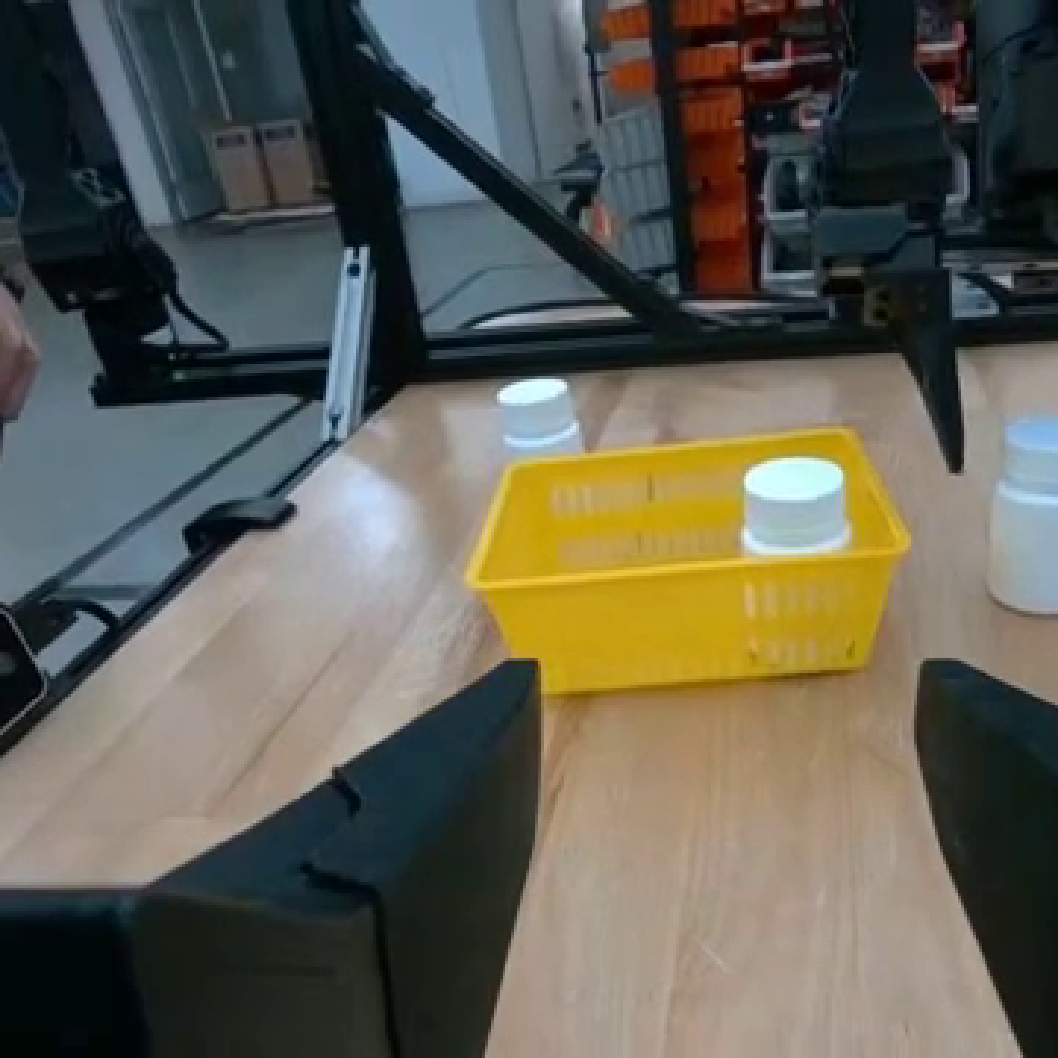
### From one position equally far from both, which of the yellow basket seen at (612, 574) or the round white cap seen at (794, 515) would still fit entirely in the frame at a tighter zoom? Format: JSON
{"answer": "the round white cap"}

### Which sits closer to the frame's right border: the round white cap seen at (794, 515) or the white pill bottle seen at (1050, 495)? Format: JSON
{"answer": "the white pill bottle"}

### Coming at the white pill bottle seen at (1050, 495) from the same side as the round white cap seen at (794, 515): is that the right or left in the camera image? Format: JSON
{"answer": "left"}

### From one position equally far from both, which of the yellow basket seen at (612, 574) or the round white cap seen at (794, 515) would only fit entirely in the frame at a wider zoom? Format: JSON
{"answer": "the yellow basket"}

